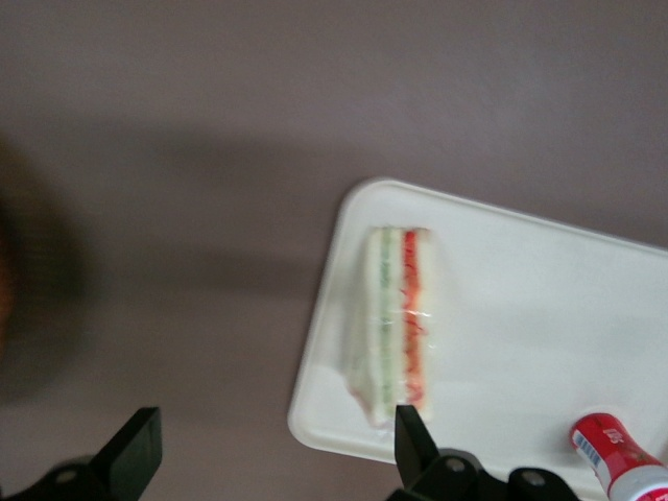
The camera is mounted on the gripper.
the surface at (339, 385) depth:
0.368 metres
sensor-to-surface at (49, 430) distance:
0.385 metres
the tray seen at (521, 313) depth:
0.347 metres
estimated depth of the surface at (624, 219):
0.329 metres
